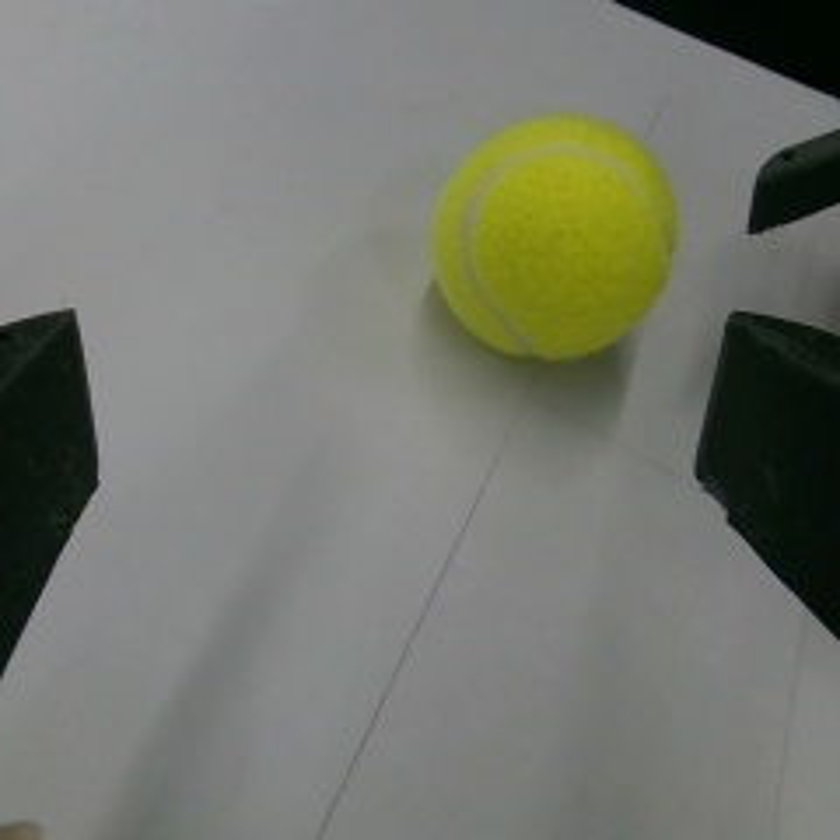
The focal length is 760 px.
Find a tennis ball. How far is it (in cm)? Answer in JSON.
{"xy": [554, 222], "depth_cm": 18.3}
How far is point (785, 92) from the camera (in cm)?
36.5
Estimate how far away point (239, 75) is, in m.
0.29
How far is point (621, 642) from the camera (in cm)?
18.8
